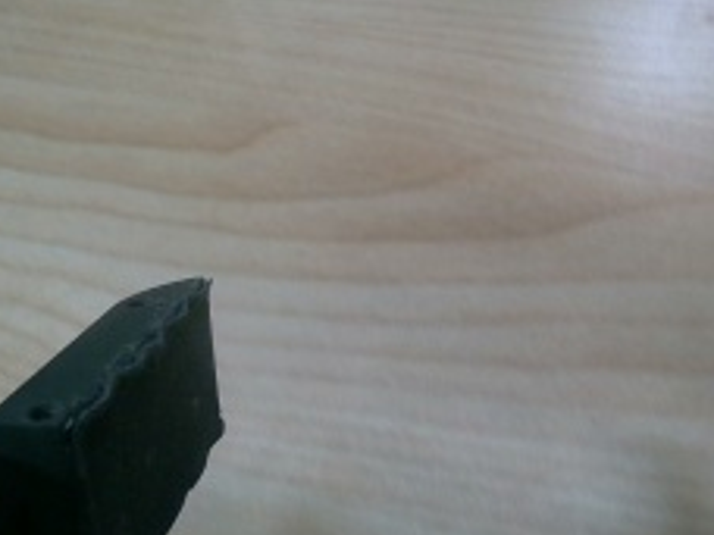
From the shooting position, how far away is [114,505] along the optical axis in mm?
71

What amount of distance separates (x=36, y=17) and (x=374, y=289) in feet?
0.491

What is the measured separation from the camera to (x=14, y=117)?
192 mm

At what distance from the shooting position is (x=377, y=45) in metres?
0.188

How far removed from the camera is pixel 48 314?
152 millimetres

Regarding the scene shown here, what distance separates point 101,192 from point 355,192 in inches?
2.44

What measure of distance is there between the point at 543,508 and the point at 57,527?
77 millimetres

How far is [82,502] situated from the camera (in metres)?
0.066

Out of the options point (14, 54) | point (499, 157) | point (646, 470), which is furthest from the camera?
point (14, 54)

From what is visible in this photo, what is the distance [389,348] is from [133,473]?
0.223 feet

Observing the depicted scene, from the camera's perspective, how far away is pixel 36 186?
6.92 inches

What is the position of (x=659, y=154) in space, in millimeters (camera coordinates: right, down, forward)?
(70, -26, 152)

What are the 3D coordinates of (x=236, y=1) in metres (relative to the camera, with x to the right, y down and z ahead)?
(-0.035, -0.080, 0.209)

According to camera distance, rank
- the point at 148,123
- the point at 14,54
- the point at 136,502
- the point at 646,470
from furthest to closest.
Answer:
the point at 14,54 > the point at 148,123 > the point at 646,470 > the point at 136,502

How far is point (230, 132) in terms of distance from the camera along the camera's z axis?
0.579 feet

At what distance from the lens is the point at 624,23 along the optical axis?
0.588ft

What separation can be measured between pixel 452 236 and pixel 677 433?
60 mm

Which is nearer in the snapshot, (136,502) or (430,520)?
(136,502)

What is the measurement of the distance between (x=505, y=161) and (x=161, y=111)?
9.1cm

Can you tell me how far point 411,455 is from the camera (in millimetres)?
122

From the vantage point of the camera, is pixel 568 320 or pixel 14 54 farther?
pixel 14 54

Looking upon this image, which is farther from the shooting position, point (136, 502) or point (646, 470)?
point (646, 470)

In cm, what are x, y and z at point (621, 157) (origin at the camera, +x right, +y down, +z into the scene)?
(6.2, -2.6, 15.3)
